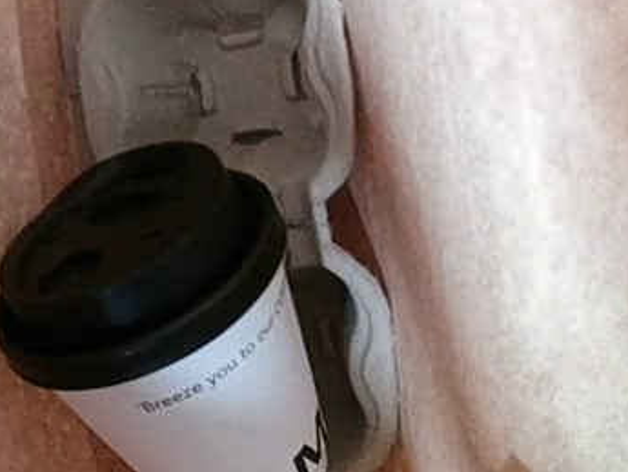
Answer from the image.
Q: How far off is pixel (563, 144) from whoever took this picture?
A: Roughly 8.9 cm.
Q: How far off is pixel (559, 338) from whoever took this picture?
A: Roughly 9.7 cm.
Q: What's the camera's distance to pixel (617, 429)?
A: Roughly 8.2 cm.
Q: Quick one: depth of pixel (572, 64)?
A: Roughly 8.3 cm.
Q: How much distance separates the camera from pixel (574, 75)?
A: Roughly 8.4 cm.
